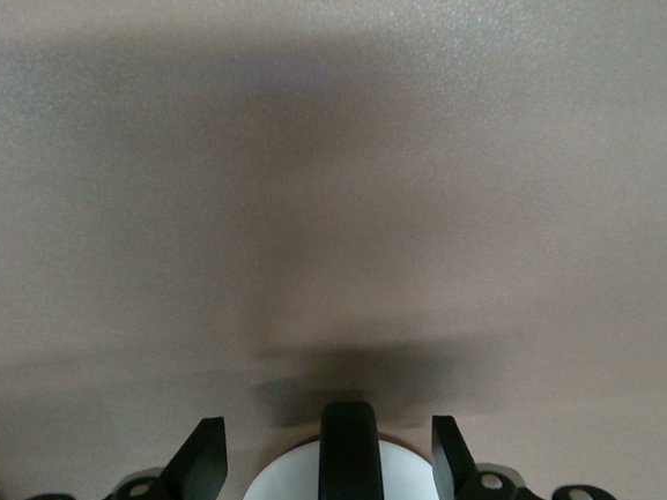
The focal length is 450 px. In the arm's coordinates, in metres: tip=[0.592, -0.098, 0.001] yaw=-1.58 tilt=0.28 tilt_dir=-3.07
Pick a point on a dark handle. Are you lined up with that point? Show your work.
Dark handle: at (353, 476)
Where the gripper would land: (329, 412)
Gap right in the image ≈ 0.008 m
Gap up in the image ≈ 0.022 m (measured parallel to the ground, though from here the point appears below the landing spot)
Image right, in the arm's axes = (cos(yaw), sin(yaw)) = (cos(-1.58), sin(-1.58)) = (-0.009, -1.000)
Image up, in the arm's axes = (-sin(yaw), cos(yaw)) = (1.000, -0.009)
Move = gap right × image right + gap up × image up = 0.008 × (-0.009, -1.000) + 0.022 × (1.000, -0.009) = (0.022, -0.008) m
New position = tip + move = (0.592, -0.098) + (0.022, -0.008) = (0.614, -0.106) m
Distance to move = √(0.022² + (-0.008)²) = 0.023 m
Lined up (within 0.02 m)? 0.023 ≥ 0.02, so no
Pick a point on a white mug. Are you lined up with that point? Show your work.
White mug: at (275, 499)
Where the gripper would land: (329, 412)
Gap right in the image ≈ -0.019 m
Gap up in the image ≈ -0.014 m
Image right, in the arm's axes = (cos(yaw), sin(yaw)) = (cos(-1.58), sin(-1.58)) = (-0.009, -1.000)
Image up, in the arm's axes = (-sin(yaw), cos(yaw)) = (1.000, -0.009)
Move = gap right × image right + gap up × image up = -0.019 × (-0.009, -1.000) + (-0.014) × (1.000, -0.009) = (-0.014, 0.019) m
New position = tip + move = (0.592, -0.098) + (-0.014, 0.019) = (0.578, -0.079) m
Distance to move = √((-0.014)² + 0.019²) = 0.024 m
Lined up (within 0.02 m)? 0.024 ≥ 0.02, so no
